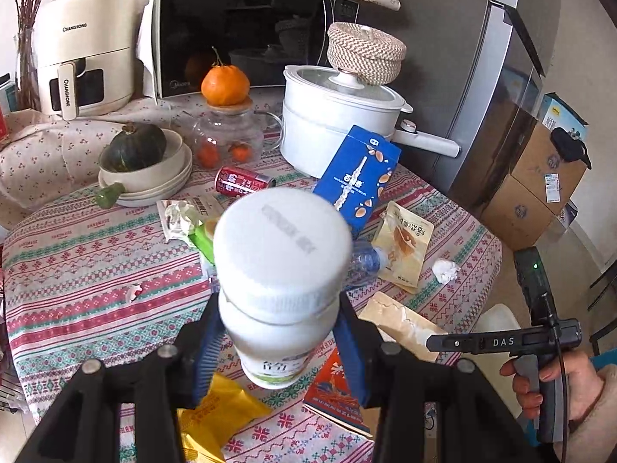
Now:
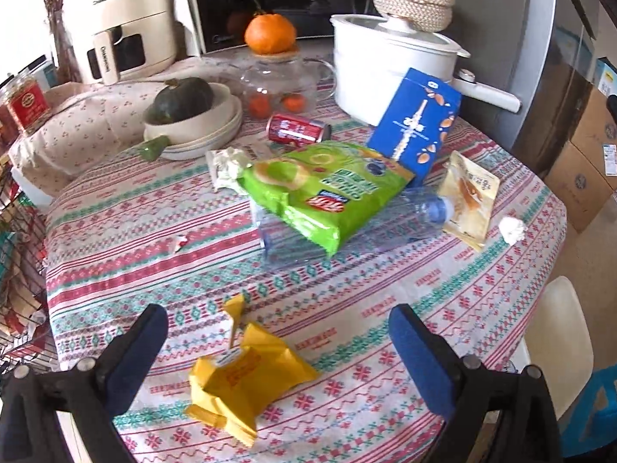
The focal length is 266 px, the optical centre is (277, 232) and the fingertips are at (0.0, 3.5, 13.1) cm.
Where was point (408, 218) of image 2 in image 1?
[345, 270]
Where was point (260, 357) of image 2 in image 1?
[219, 398]
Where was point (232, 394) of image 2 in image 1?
[199, 430]
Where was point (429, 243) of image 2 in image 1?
[365, 289]
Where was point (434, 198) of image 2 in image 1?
[369, 251]
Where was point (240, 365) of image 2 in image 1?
[202, 405]
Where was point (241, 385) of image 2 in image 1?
[205, 422]
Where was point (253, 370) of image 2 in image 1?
[214, 409]
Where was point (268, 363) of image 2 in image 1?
[226, 403]
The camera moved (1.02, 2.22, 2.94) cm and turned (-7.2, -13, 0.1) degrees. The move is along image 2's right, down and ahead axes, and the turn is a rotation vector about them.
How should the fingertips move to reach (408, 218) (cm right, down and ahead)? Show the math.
In image 1: (345, 270)
Lens distortion: too large to triangulate
Depth by eye ≈ 25.3 cm
Right of the camera ≈ 13.7 cm
Down from the camera ≈ -1.5 cm
From the fingertips = (right, down, depth) − fingertips = (13.7, -1.5, 25.3) − (0.0, 3.5, 13.1) = (13.7, -5.0, 12.2) cm
Between the fingers? no
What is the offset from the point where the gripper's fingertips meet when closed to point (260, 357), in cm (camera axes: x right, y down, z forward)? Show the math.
In image 1: (219, 398)
Lens distortion: too large to triangulate
Depth by eye ≈ 19.0 cm
Right of the camera ≈ -1.3 cm
Down from the camera ≈ 9.7 cm
From the fingertips = (right, down, depth) − fingertips = (-1.3, 9.7, 19.0) − (0.0, 3.5, 13.1) = (-1.3, 6.2, 5.9) cm
Between the fingers? no
